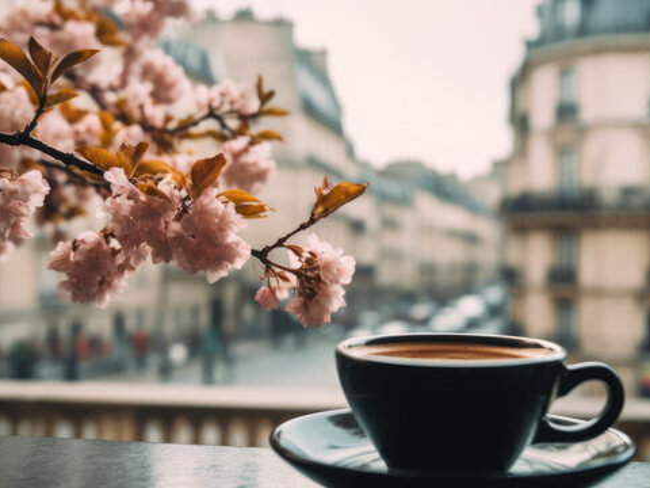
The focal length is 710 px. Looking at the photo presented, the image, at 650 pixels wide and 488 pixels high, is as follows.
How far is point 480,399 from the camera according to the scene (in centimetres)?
83

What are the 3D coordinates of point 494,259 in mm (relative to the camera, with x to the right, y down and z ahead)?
(17949, 1645, 75322)

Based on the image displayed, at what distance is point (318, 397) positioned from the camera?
10.6 ft

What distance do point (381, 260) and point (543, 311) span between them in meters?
24.5

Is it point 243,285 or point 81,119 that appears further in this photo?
point 243,285

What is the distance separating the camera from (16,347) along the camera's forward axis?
1650 centimetres

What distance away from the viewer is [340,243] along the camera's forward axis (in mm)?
36457

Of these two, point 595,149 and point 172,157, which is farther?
point 595,149

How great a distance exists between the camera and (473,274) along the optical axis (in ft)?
225

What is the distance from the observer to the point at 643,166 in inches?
805

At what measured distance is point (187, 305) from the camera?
86.7 feet

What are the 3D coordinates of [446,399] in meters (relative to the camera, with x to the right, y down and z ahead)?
(0.14, 0.18, 0.83)

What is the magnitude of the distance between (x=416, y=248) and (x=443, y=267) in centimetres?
758

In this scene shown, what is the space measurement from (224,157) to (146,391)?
8.50ft

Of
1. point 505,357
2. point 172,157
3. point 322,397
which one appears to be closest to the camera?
point 505,357

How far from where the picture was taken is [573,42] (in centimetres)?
2066

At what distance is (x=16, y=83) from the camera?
70.7 inches

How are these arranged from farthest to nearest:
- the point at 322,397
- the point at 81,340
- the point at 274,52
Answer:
the point at 274,52 → the point at 81,340 → the point at 322,397

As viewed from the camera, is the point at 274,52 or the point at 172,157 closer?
the point at 172,157

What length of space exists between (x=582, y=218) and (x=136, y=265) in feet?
68.5

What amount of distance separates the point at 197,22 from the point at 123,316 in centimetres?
2111

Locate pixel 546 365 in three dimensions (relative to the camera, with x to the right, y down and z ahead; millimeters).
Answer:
(266, 146, 857)

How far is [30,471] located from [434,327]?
29.6 meters
